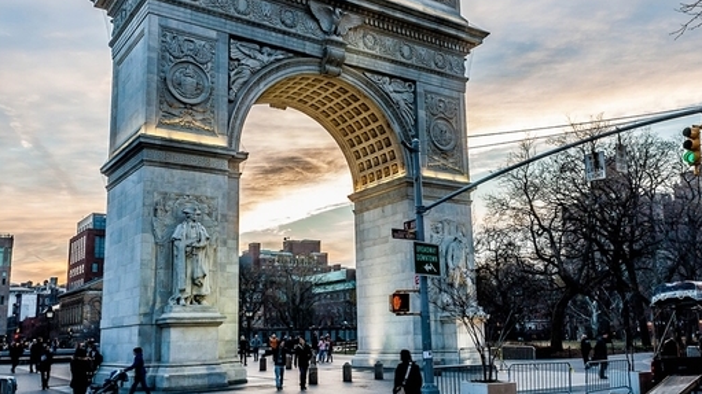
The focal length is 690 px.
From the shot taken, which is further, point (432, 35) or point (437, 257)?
point (432, 35)

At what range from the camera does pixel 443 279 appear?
30.6 m

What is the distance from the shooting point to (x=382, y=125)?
3282 cm

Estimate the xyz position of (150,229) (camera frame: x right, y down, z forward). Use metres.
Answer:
(-7.12, 1.17, 24.68)

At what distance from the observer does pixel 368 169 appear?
3518 cm

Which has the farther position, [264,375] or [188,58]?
[264,375]

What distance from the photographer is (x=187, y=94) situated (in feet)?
87.7

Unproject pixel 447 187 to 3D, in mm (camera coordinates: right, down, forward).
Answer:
(4541, -454, 32422)

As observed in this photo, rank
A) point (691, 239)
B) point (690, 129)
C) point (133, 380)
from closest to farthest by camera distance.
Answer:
point (690, 129) < point (133, 380) < point (691, 239)

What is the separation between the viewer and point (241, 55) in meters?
28.5

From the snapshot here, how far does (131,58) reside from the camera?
28155 mm

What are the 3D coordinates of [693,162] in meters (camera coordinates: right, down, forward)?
(6.83, -0.69, 13.58)

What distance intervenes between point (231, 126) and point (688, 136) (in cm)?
1827

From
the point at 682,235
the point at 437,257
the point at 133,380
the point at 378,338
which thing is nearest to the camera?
the point at 437,257

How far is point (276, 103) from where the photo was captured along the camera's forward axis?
3435 cm

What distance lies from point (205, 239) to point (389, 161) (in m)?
11.6

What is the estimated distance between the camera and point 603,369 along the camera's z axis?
25038 mm

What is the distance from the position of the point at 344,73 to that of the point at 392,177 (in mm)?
5607

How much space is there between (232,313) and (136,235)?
186 inches

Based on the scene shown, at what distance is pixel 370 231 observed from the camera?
34.4 metres

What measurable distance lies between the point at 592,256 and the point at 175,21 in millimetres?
30359

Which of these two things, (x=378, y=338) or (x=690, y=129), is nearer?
(x=690, y=129)

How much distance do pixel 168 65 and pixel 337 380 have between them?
1414 cm
